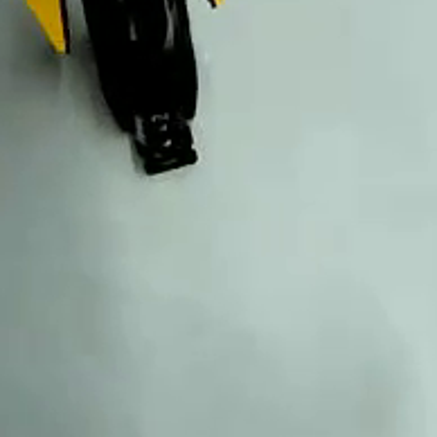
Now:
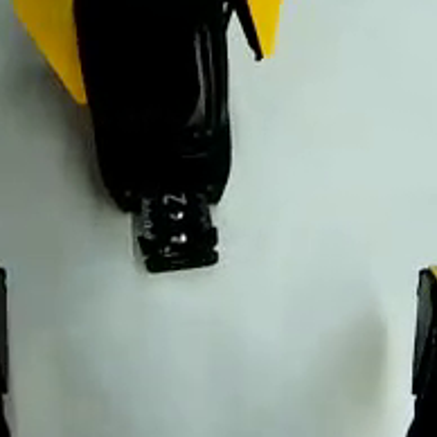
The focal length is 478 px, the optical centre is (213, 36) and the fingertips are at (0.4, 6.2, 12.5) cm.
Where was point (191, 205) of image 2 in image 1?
[172, 120]
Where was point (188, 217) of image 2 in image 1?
[171, 128]
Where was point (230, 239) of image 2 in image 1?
[206, 145]
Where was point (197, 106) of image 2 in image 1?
[167, 37]
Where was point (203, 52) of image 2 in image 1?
[173, 0]
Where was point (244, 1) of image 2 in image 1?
out of view
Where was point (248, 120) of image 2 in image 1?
[214, 67]
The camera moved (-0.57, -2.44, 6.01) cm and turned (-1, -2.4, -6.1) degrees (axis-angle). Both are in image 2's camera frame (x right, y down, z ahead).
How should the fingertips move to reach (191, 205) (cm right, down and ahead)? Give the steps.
In image 1: (172, 120)
Lens distortion: small
Corrected for the turn = (172, 120) rotated by (1, 2.4, 6.1) degrees = (184, 107)
Disparity in y = 107 - 205 = -98 px
Pixels from centre = 107 - 36 = 71 px
Depth = (focal length · move down - pixels from centre · move ahead) / disparity = (478 · (-2.44) - 71 · 6.01) / (-98) = (-1166.32 - 426.71) / (-98) = -1593.03 / (-98) = 16.3 cm
Right of the camera ≈ -0.8 cm
Down from the camera ≈ 6.0 cm
From the fingertips = (right, down, depth) - fingertips = (-0.8, 6.0, 16.3) - (0.4, 6.2, 12.5) = (-1.2, -0.2, 3.8) cm
Would the fingertips close on that exact spot? no
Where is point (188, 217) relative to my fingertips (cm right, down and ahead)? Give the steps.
In image 1: (171, 128)
Lens distortion: noticeable, but triangulation still works here
Corrected for the turn = (171, 128) rotated by (1, 2.4, 6.1) degrees = (182, 115)
Disparity in y = 115 - 217 = -102 px
Pixels from centre = 115 - 36 = 79 px
Depth = (focal length · move down - pixels from centre · move ahead) / disparity = (478 · (-2.44) - 79 · 6.01) / (-102) = (-1166.32 - 474.79) / (-102) = -1641.11 / (-102) = 16.1 cm
Right of the camera ≈ -0.9 cm
Down from the camera ≈ 6.4 cm
From the fingertips = (right, down, depth) - fingertips = (-0.9, 6.4, 16.1) - (0.4, 6.2, 12.5) = (-1.3, 0.2, 3.6) cm
Would the fingertips close on that exact spot? no
